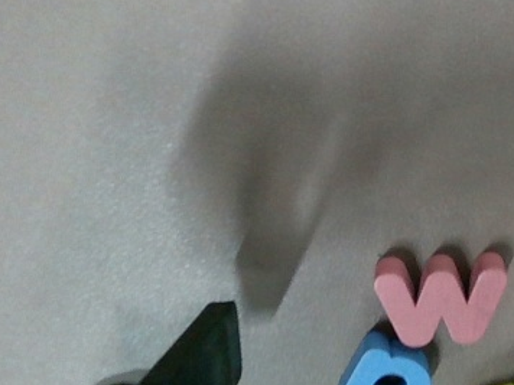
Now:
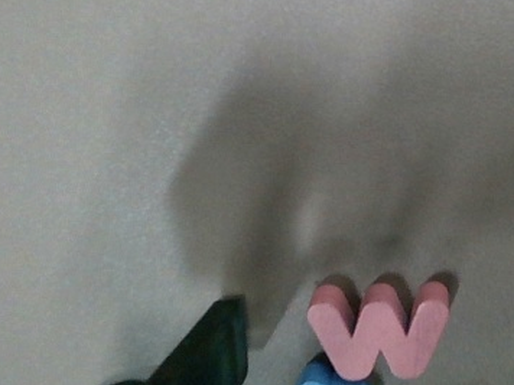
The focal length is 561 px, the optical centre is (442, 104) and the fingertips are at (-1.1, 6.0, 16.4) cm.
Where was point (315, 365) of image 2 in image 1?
[375, 334]
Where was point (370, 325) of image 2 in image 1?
[432, 294]
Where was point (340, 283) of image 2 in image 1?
[400, 255]
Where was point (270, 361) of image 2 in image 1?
[331, 330]
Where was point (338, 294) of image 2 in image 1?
[400, 266]
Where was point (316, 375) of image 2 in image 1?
[378, 343]
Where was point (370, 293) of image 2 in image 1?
[431, 264]
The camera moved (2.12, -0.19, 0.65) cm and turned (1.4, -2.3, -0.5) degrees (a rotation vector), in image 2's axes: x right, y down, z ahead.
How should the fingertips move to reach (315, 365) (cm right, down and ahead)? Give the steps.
Same point in image 1: (375, 334)
Lens distortion: small
With the camera's turn undone = (375, 334) rotated by (-1.4, 2.3, 0.5) degrees = (395, 349)
Shift in x = 395 − 315 = 80 px
Pixels from centre = 395 − 442 = -47 px
Depth = (focal length × move right − pixels from centre × move ahead) / shift = (561 × 2.12 − (-47) × 0.65) / 80 = (1189.32 − (-30.55)) / 80 = 1219.87 / 80 = 15.2 cm
Right of the camera = (x − centre x) × depth / focal length = (315 − 442) × 15.2 / 561 = -3.4 cm
Down from the camera = (y − centre y) × depth / focal length = (365 − 104) × 15.2 / 561 = 7.1 cm
Offset = (right, down, depth) − fingertips = (-3.4, 7.1, 15.2) − (-1.1, 6.0, 16.4) = (-2.3, 1.1, -1.2) cm
Would the fingertips close on that exact spot? maybe
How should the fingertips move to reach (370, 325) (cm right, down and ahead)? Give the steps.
Same point in image 1: (432, 294)
Lens distortion: small
With the camera's turn undone = (432, 294) rotated by (-1.4, 2.3, 0.5) degrees = (453, 309)
Shift in x = 453 − 370 = 83 px
Pixels from centre = 453 − 442 = 11 px
Depth = (focal length × move right − pixels from centre × move ahead) / shift = (561 × 2.12 − 11 × 0.65) / 83 = (1189.32 − 7.15) / 83 = 1182.17 / 83 = 14.2 cm
Right of the camera = (x − centre x) × depth / focal length = (370 − 442) × 14.2 / 561 = -1.8 cm
Down from the camera = (y − centre y) × depth / focal length = (325 − 104) × 14.2 / 561 = 5.6 cm
Offset = (right, down, depth) − fingertips = (-1.8, 5.6, 14.2) − (-1.1, 6.0, 16.4) = (-0.7, -0.4, -2.2) cm
Would the fingertips close on that exact spot? yes
